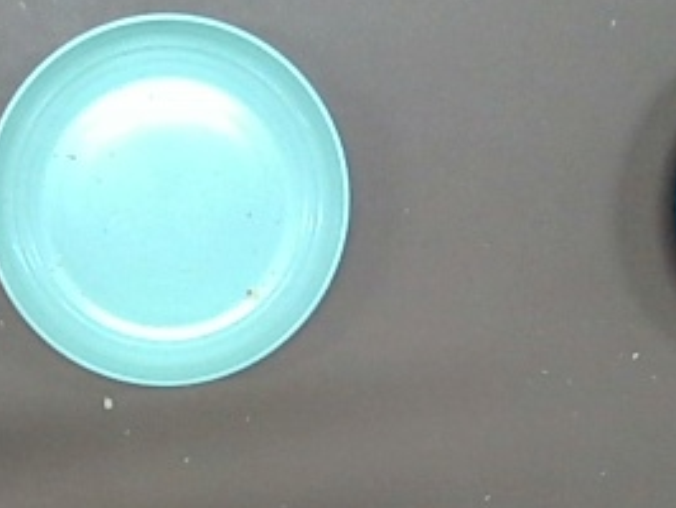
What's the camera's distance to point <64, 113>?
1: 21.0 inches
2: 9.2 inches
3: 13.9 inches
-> 1
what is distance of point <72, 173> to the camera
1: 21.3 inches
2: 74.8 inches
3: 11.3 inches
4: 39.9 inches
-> 1
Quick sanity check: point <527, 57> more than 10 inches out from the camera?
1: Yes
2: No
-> 1
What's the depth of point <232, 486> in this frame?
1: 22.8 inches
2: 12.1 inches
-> 1
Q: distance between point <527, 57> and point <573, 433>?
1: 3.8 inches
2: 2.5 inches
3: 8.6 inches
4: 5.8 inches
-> 3
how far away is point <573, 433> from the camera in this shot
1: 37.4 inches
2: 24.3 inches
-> 2
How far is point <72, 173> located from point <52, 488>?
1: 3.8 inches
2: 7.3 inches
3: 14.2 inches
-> 2
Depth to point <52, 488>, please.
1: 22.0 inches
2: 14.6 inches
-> 1
